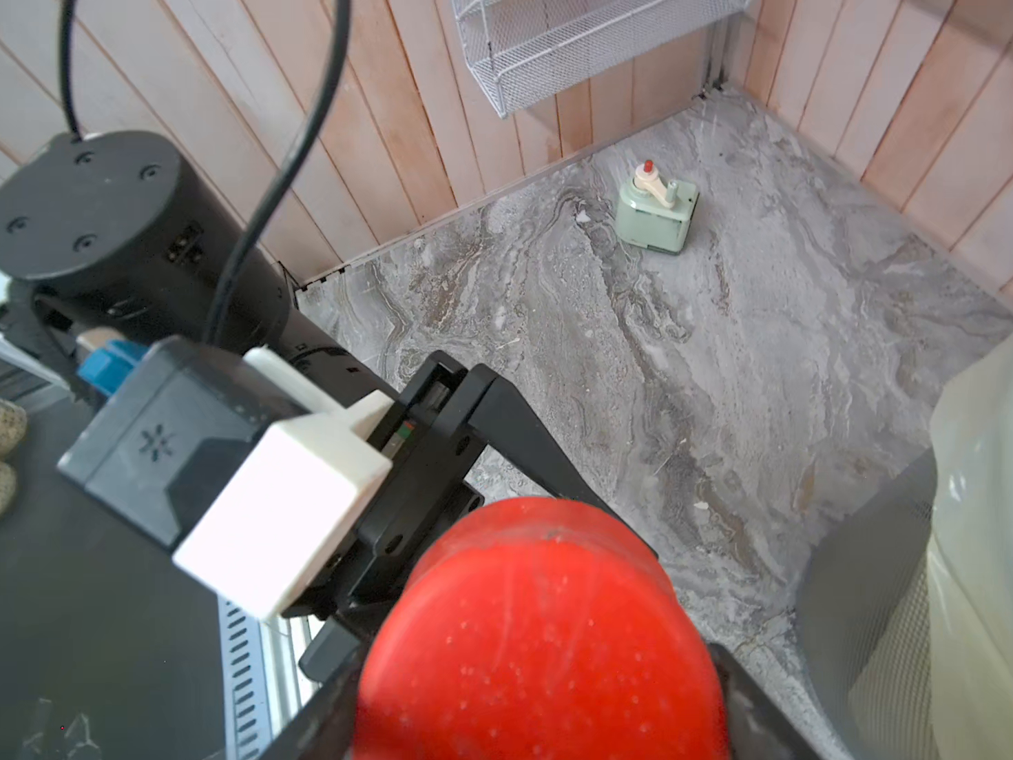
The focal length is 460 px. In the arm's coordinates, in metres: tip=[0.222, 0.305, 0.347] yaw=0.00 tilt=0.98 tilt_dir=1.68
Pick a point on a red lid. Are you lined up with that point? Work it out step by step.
Red lid: pixel (542, 704)
Where the gripper would land if lowered vertically: (544, 671)
Offset right in the image ≈ 0.004 m
Offset up in the image ≈ -0.005 m
Image right, in the arm's axes = (cos(yaw), sin(yaw)) = (cos(0.00), sin(0.00)) = (1.000, 0.000)
Image up, in the arm's axes = (-sin(yaw), cos(yaw)) = (0.000, 1.000)
Move = offset right * image right + offset up * image up = 0.004 * (1.000, 0.000) + (-0.005) * (0.000, 1.000) = (0.004, -0.005) m
Goal = tip + move = (0.222, 0.305) + (0.004, -0.005) = (0.226, 0.300) m
Length of the move = sqrt(0.004^2 + (-0.005)^2) = 0.006 m
Lined up (within 0.02 m)? 0.006 < 0.02, so yes
